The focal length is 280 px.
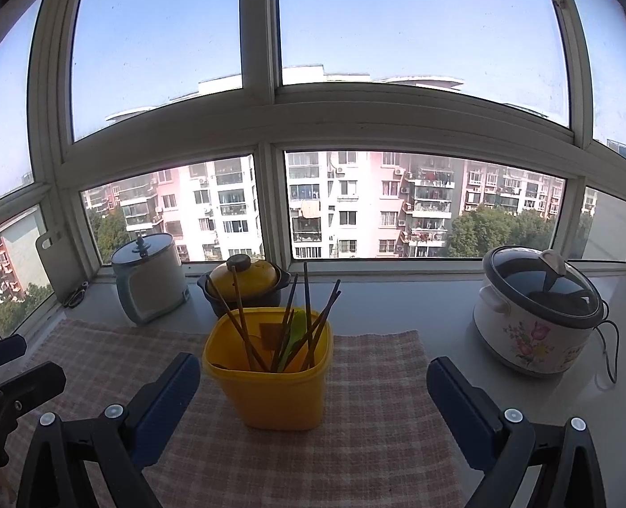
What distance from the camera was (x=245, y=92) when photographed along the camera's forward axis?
0.493 metres

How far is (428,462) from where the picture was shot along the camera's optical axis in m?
0.251

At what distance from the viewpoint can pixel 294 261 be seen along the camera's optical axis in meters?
0.724

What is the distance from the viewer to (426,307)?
1.825 feet

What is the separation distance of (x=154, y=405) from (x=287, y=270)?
2.083ft

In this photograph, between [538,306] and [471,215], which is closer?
[538,306]

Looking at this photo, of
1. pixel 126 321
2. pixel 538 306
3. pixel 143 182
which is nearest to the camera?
pixel 538 306

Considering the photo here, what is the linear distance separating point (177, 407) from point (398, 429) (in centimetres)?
33.5

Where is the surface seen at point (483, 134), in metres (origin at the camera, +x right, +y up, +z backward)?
(0.380, 0.277, -0.485)

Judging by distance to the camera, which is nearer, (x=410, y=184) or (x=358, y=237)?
(x=410, y=184)

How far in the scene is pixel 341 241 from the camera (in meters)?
0.700

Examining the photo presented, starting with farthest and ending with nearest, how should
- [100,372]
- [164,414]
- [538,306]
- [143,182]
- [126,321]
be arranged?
1. [143,182]
2. [126,321]
3. [100,372]
4. [538,306]
5. [164,414]

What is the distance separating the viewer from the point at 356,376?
404 millimetres

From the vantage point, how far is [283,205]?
63.9 centimetres

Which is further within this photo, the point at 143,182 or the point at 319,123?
the point at 143,182

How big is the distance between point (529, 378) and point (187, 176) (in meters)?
0.877

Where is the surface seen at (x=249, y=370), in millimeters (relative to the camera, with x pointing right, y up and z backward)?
(-91, -165, -359)

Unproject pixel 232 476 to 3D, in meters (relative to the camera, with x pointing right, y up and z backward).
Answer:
(-0.102, -0.278, -0.250)

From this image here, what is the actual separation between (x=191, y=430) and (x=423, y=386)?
359 millimetres

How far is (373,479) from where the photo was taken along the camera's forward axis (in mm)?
243

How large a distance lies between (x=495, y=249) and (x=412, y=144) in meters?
0.280

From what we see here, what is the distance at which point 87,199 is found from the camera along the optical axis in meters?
0.662

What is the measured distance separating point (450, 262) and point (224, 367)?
0.632 m
